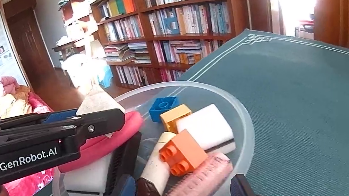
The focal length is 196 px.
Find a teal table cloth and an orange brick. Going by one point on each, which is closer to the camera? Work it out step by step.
Teal table cloth: pixel (329, 122), depth ~ 17.6 cm
Orange brick: pixel (184, 152), depth ~ 15.2 cm
Comparison: 15.2 < 17.6
Closer: orange brick
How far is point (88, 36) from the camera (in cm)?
201.0
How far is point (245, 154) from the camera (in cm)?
14.7
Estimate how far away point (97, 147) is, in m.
0.159
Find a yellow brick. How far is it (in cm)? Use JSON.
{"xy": [175, 115], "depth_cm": 19.6}
